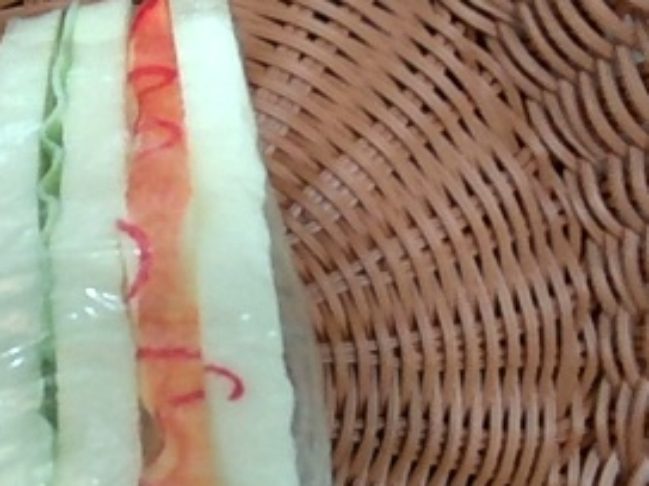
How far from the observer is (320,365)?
0.22 metres

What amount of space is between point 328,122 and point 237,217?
2.80 inches

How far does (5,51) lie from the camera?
17.2 centimetres

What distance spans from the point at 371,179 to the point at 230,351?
0.09 m

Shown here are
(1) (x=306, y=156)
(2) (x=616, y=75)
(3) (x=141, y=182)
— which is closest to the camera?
(3) (x=141, y=182)

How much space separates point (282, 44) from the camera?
210 millimetres

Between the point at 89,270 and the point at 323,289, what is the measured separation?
0.287 feet

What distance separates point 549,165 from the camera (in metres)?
0.22

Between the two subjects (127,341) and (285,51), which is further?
(285,51)

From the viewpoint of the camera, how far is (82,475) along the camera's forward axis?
0.407ft

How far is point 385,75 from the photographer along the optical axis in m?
0.21

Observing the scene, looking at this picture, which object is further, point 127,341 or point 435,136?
point 435,136

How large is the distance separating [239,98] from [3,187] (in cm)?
4.4

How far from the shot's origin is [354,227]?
8.61 inches

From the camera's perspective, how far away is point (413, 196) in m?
0.22

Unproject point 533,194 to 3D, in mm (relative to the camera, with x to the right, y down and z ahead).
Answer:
(46, -11, 220)

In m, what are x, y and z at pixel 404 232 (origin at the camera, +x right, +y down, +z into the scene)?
(0.018, -0.002, 0.219)
